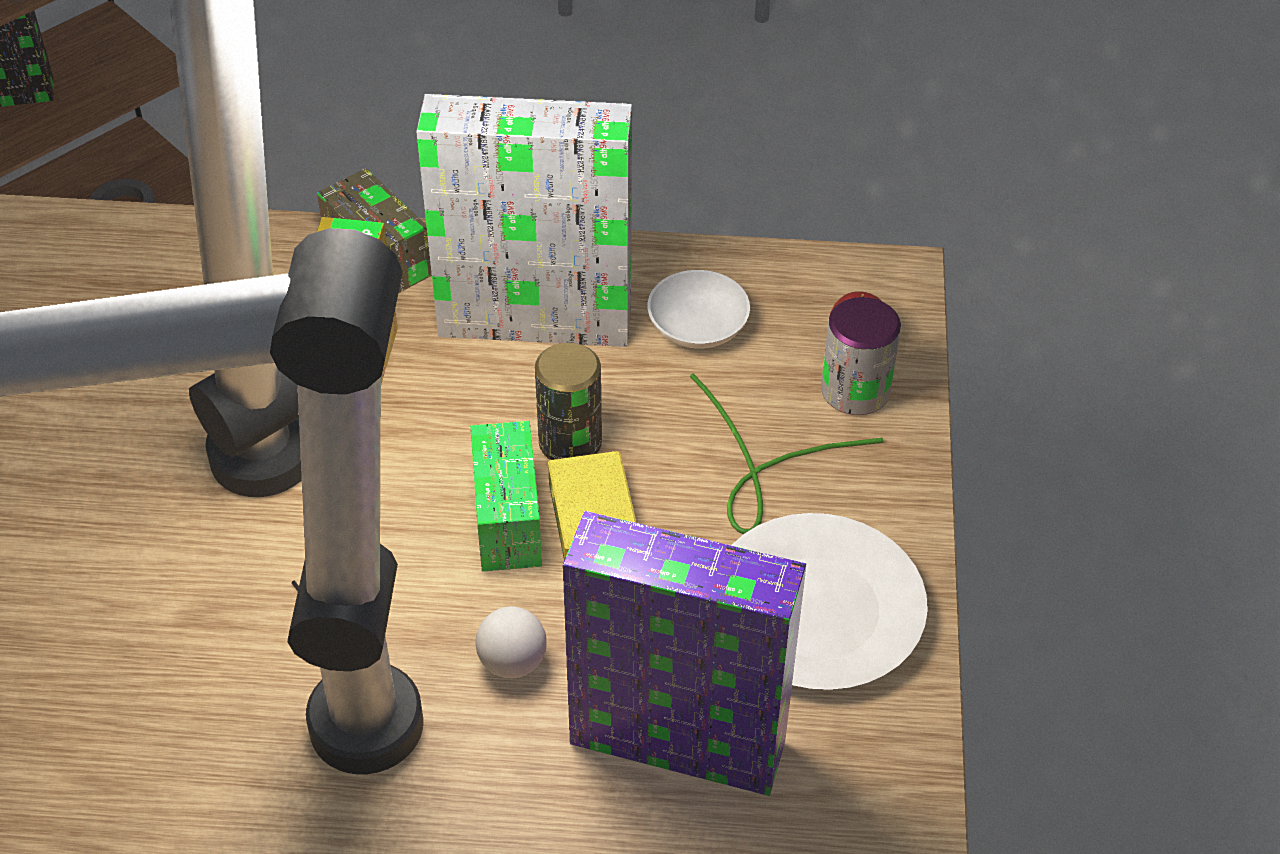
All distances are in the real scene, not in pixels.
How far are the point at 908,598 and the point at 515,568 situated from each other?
38.5 cm

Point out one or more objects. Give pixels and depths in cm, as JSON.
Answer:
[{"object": "box", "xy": [680, 650], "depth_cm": 160.2}, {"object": "ball", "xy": [511, 642], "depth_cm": 176.9}]

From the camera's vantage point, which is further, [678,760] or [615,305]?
[615,305]

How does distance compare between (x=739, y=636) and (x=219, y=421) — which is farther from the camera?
(x=219, y=421)

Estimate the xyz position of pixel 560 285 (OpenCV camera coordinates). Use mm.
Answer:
(-84, -149, 2030)

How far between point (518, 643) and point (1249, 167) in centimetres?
216.8

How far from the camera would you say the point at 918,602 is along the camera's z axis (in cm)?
185.5

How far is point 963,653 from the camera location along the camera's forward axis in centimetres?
276.1

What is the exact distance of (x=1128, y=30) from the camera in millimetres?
3702

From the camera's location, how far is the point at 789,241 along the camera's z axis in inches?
86.84

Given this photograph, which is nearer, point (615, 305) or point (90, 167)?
point (615, 305)

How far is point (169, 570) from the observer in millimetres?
1896

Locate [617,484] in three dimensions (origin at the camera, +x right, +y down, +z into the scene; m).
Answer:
(-0.023, 0.058, 1.925)

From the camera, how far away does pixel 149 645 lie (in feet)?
6.029

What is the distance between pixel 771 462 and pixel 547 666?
0.334 meters

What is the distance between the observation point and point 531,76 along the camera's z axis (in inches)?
141.72

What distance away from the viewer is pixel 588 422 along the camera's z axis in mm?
1941

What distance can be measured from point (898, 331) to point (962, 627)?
934 millimetres
